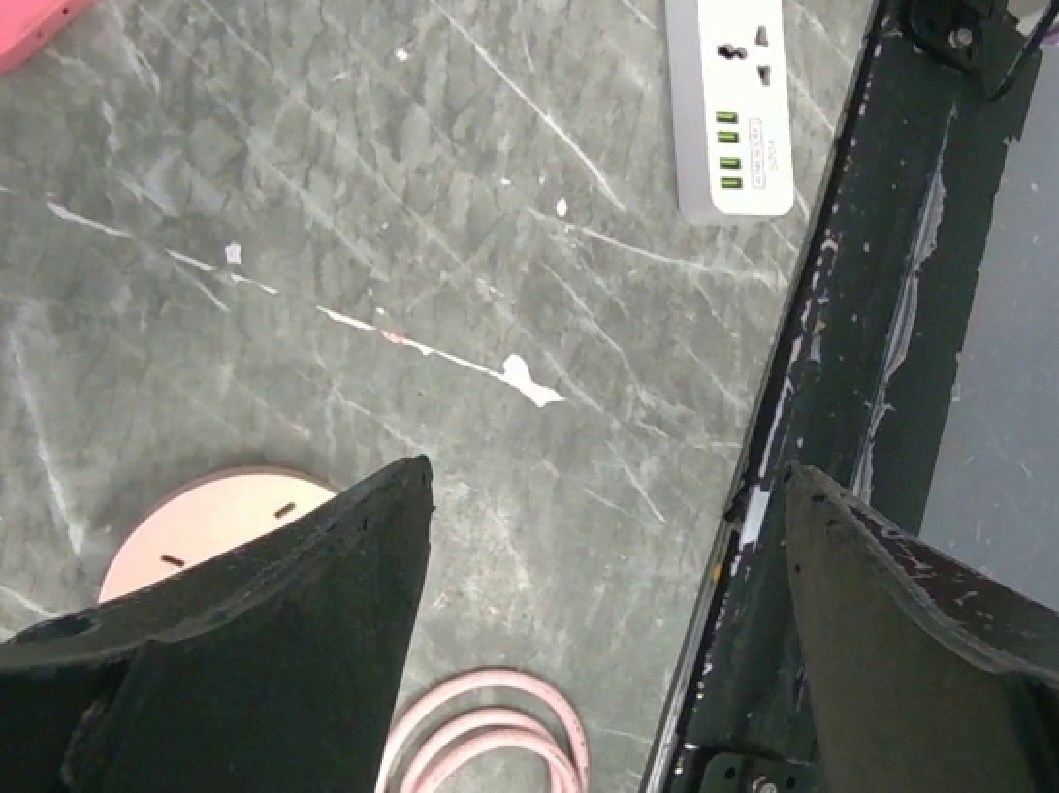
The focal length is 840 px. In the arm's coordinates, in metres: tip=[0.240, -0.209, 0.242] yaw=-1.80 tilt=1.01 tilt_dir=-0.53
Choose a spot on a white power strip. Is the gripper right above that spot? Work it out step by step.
White power strip: pixel (726, 41)
Where the gripper would land: (394, 443)
Error right in the picture ≈ 0.143 m
Error up in the picture ≈ 0.193 m
Picture right, in the arm's axes = (cos(yaw), sin(yaw)) = (cos(-1.80), sin(-1.80)) = (-0.227, -0.974)
Picture up, in the arm's axes = (-sin(yaw), cos(yaw)) = (0.974, -0.227)
Move = error right · picture right + error up · picture up = 0.143 · (-0.227, -0.974) + 0.193 · (0.974, -0.227) = (0.156, -0.183) m
New position = tip + move = (0.240, -0.209) + (0.156, -0.183) = (0.396, -0.392) m
Distance to move = √(0.156² + (-0.183)²) = 0.240 m
Lined up (within 0.02 m)? 0.240 ≥ 0.02, so no
